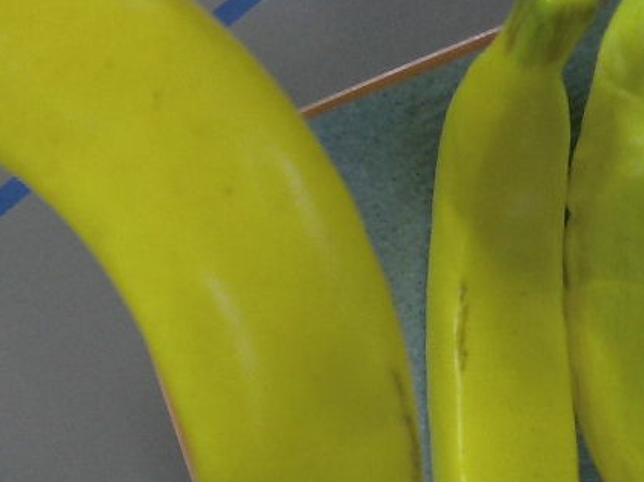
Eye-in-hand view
(1) What's the depth to the surface at (136, 459), in centimeters? Round it. Just the number.
Solution: 26
(2) depth from camera for the surface at (345, 292)
Measure in centimeters. Round it. Just the number.
Solution: 11
(3) Is the surface at (105, 112) nearer than 6.7 centimetres to the camera or not?
Solution: Nope
(4) How far away does the surface at (65, 118) sit from the point where this was shot, in centimeters? Round it. Just the number.
Solution: 10
(5) Depth of the surface at (643, 330) from the viewer, in centimeters? Round it. Just the number.
Solution: 20
(6) Could you estimate how far the surface at (154, 455) is from the camera, in centimeters? Round it. Just the number.
Solution: 26
(7) how about the surface at (140, 207), is it farther than 5.7 centimetres from the camera
Solution: Yep
(8) What's the straight distance from the surface at (643, 330) over to the surface at (154, 455), in centimeters? Round it. Just the number.
Solution: 17
